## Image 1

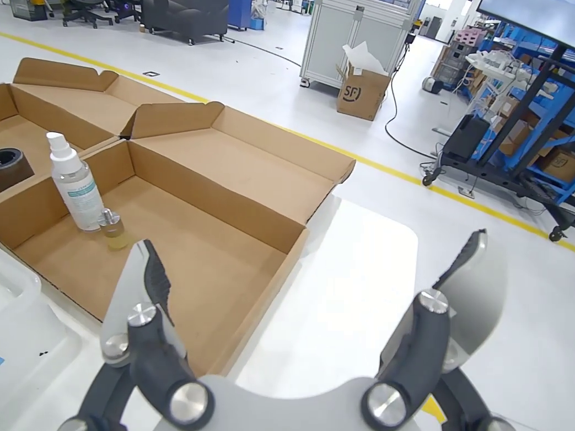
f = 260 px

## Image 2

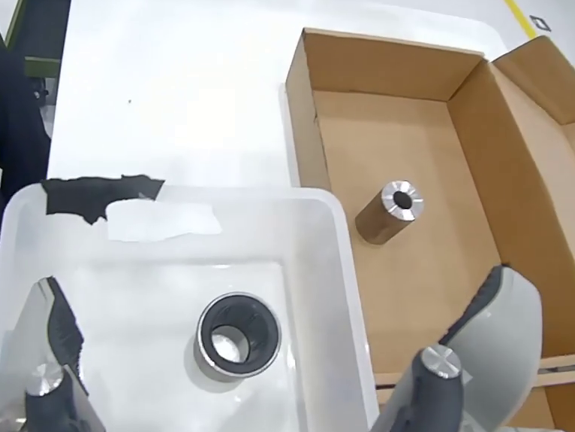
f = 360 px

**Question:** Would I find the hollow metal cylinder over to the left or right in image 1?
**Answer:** left

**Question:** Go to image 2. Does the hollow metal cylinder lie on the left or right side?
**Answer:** right

